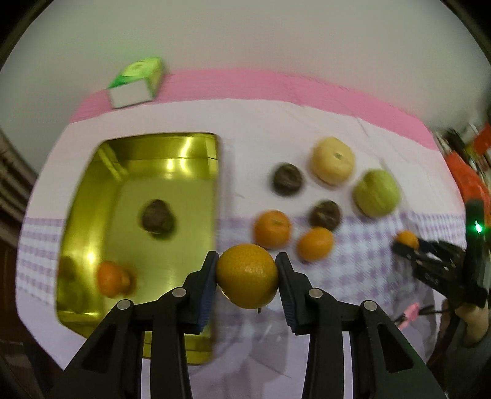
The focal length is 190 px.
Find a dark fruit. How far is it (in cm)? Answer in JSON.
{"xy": [287, 178], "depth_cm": 22.1}
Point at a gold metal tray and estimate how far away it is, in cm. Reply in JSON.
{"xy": [174, 168], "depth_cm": 23.7}
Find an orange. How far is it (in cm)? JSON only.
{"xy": [316, 244], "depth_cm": 18.1}
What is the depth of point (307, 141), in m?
0.287
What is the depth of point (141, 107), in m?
0.296
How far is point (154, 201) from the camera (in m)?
0.191
